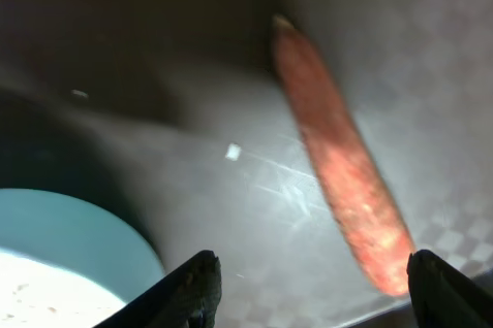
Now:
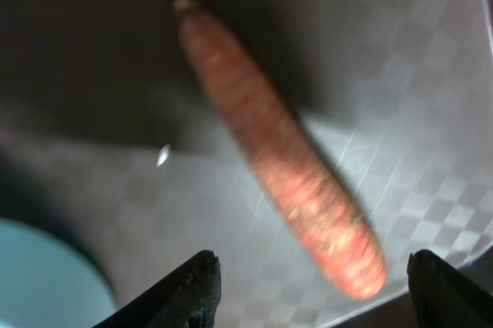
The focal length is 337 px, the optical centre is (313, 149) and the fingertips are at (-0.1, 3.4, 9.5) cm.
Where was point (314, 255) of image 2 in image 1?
[361, 251]
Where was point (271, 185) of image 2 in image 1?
[331, 184]
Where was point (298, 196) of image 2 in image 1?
[356, 197]
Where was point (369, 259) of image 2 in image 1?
[406, 259]
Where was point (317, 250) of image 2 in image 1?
[365, 247]
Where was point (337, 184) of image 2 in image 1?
[385, 189]
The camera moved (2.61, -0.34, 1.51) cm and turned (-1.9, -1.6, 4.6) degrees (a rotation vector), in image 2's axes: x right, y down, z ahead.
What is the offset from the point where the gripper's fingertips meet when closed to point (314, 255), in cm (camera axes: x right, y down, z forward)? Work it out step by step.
Same point in image 1: (361, 251)
Lens distortion: small
Without the rotation = (361, 251) rotated by (1.9, 1.6, -4.6) degrees = (378, 235)
Parallax in x = 378 − 314 = 64 px
Pixels from centre = 378 − 313 = 65 px
Depth = (focal length × move right − pixels from centre × move ahead) / parallax = (337 × 2.61 − 65 × 1.51) / 64 = (879.57 − 98.15) / 64 = 781.42 / 64 = 12.2 cm
Right of the camera = (x − centre x) × depth / focal length = (314 − 313) × 12.2 / 337 = 0.0 cm
Down from the camera = (y − centre y) × depth / focal length = (255 − 149) × 12.2 / 337 = 3.8 cm
From the fingertips = (right, down, depth) − fingertips = (0.0, 3.8, 12.2) − (-0.1, 3.4, 9.5) = (0.1, 0.4, 2.7) cm
Between the fingers? no
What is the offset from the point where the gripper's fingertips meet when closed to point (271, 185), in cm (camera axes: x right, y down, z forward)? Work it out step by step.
Same point in image 1: (331, 184)
Lens distortion: small
Without the rotation = (331, 184) rotated by (1.9, 1.6, -4.6) degrees = (343, 171)
Parallax in x = 343 − 271 = 72 px
Pixels from centre = 343 − 313 = 30 px
Depth = (focal length × move right − pixels from centre × move ahead) / parallax = (337 × 2.61 − 30 × 1.51) / 72 = (879.57 − 45.3) / 72 = 834.27 / 72 = 11.6 cm
Right of the camera = (x − centre x) × depth / focal length = (271 − 313) × 11.6 / 337 = -1.4 cm
Down from the camera = (y − centre y) × depth / focal length = (185 − 149) × 11.6 / 337 = 1.2 cm
From the fingertips = (right, down, depth) − fingertips = (-1.4, 1.2, 11.6) − (-0.1, 3.4, 9.5) = (-1.3, -2.2, 2.1) cm
Between the fingers? no
